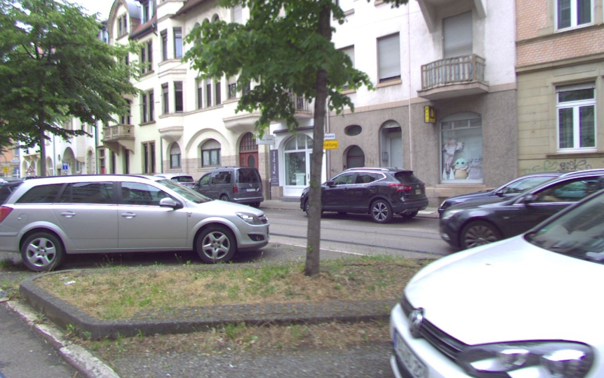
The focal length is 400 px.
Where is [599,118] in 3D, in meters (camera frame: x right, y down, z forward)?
(8.72, -2.00, 11.58)

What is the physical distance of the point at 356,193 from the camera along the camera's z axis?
39.7 ft

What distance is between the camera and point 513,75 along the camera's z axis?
42.1 ft

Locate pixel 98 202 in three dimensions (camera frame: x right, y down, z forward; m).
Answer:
(-3.24, 0.21, 6.48)

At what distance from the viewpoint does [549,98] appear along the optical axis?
40.6 feet

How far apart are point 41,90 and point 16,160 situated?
178 ft

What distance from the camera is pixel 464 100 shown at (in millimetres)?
13974

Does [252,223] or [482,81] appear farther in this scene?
[482,81]

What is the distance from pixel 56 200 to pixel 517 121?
12916 millimetres

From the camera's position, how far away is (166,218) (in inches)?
251

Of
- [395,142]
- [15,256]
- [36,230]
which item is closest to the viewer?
[36,230]

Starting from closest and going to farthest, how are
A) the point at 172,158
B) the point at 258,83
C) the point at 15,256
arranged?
the point at 258,83, the point at 15,256, the point at 172,158

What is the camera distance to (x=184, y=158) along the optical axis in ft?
87.4

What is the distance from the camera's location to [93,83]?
12919mm

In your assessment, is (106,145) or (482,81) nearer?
(482,81)

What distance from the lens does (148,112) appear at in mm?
30467

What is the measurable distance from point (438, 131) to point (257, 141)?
10166 millimetres

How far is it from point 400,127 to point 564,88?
7.55 meters

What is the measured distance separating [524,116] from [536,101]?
567 mm

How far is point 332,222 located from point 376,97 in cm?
691

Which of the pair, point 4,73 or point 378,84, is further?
point 4,73

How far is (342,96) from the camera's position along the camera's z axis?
4610 millimetres

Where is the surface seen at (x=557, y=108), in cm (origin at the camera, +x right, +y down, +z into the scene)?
(804, -246, 1243)
